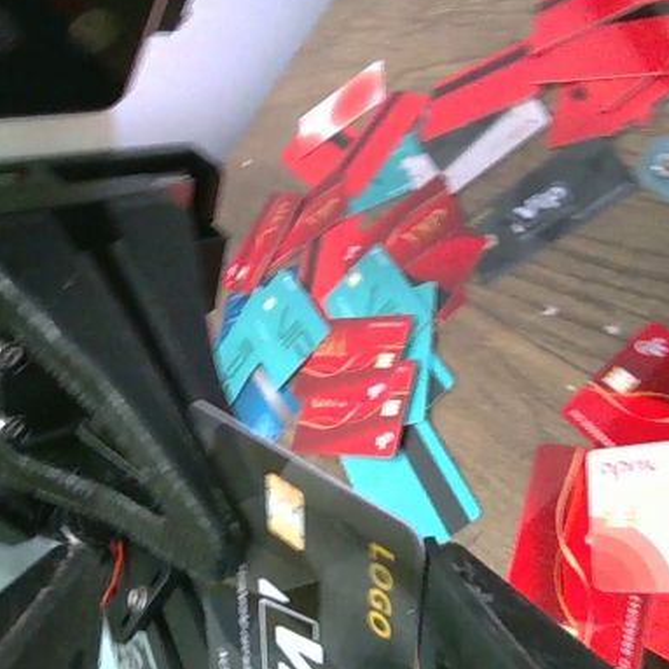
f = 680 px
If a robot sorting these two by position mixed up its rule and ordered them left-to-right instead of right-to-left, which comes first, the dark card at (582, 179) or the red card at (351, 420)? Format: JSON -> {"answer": "the red card"}
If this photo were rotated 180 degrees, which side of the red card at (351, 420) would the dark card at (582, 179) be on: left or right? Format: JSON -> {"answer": "left"}
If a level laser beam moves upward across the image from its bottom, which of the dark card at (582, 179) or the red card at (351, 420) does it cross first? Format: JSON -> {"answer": "the red card"}
